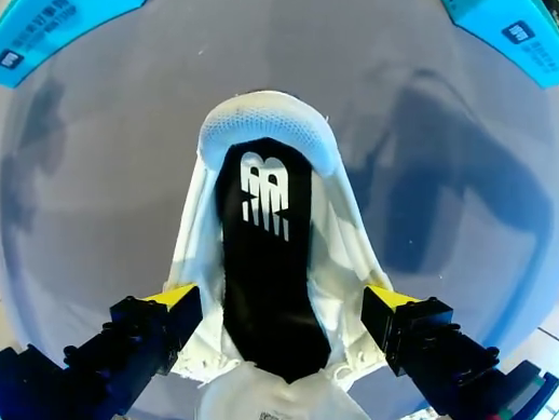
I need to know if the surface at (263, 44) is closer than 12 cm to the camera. No
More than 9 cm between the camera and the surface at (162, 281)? Yes
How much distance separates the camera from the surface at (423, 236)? 19.0 cm
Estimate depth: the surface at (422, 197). 18.6 cm
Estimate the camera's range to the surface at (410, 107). 17.6 cm
